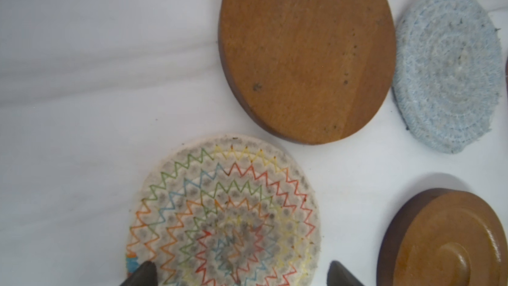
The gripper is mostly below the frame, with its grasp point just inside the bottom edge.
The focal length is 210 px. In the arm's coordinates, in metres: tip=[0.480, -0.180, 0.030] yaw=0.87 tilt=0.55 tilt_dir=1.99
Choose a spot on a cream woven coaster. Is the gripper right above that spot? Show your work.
Cream woven coaster: at (224, 220)
Going straight down, the gripper lands at: (238, 264)
Offset right in the picture: about -0.007 m
Offset up in the picture: about 0.021 m
Picture right, in the arm's axes = (cos(yaw), sin(yaw)) = (cos(0.87), sin(0.87)) = (0.645, 0.764)
Picture up, in the arm's axes = (-sin(yaw), cos(yaw)) = (-0.764, 0.645)
Move = offset right * picture right + offset up * picture up = -0.007 * (0.645, 0.764) + 0.021 * (-0.764, 0.645) = (-0.021, 0.008) m
Goal = tip + move = (0.480, -0.180) + (-0.021, 0.008) = (0.459, -0.172) m
Distance to move = sqrt((-0.021)^2 + 0.008^2) = 0.022 m
Lined up (within 0.02 m)? 0.022 >= 0.02, so no
